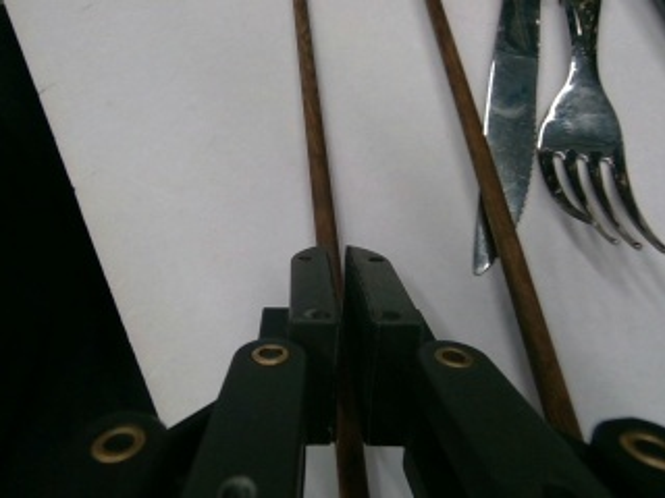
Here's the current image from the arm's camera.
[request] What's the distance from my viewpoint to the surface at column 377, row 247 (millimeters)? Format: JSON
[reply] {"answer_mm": 131}
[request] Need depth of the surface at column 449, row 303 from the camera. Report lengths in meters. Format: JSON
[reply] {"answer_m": 0.124}
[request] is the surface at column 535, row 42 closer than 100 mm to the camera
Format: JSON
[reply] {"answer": false}
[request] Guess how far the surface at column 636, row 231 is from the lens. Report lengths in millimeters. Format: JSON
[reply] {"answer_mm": 129}
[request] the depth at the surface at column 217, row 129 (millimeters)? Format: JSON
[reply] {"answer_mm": 152}
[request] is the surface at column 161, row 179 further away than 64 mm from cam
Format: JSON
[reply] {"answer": true}
